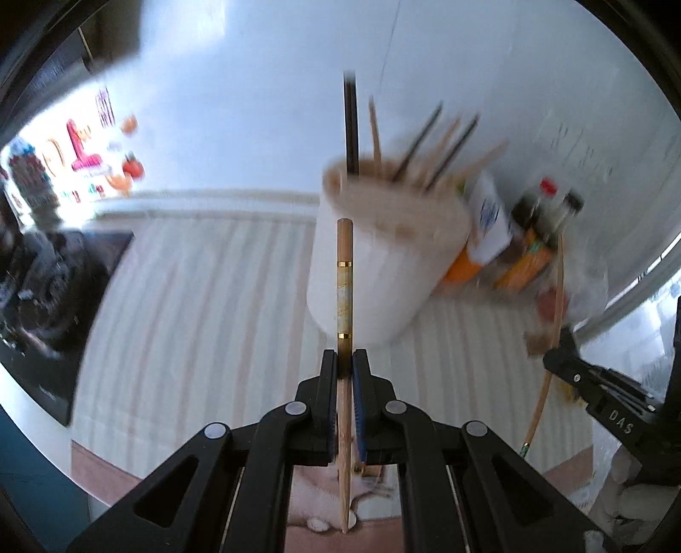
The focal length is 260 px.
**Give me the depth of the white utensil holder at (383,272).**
20.5 cm

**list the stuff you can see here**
Black grippers, wooden and dark chopsticks, a white container, a striped mat, a black stove, bottles with red and black caps, plastic packaging and colorful wall stickers.

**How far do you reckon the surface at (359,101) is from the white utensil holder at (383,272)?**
24.6 cm

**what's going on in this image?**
A black two-fingered gripper has a wooden chopstick between its jaws over a striped mat, in front of a white container of chopsticks, while a second robot arm on the right has another stick at its gripper.

